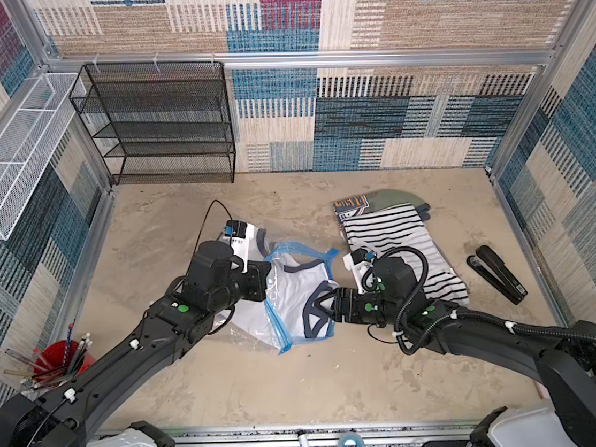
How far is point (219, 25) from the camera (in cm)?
90.9
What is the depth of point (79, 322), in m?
0.967
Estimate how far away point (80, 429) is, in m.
0.424
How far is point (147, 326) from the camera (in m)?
0.564
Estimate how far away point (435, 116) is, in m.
1.130
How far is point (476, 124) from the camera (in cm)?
114.5
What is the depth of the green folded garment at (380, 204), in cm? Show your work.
Edge pixels: (332, 203), (429, 205)
True span: about 26.5 cm
Span in the image = sqrt((429 - 332)^2 + (205 - 203)^2) = 97 px
Focal length: about 410 px
Depth = focal length * true span / span in the image = 410 * 26.5 / 97 = 112.0 cm
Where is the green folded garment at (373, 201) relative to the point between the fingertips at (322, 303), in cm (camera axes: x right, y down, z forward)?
16.2, -22.6, 25.9
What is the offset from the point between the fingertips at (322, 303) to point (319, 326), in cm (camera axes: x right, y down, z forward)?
-0.6, 5.1, 0.8
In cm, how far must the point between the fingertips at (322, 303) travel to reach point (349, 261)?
11.3
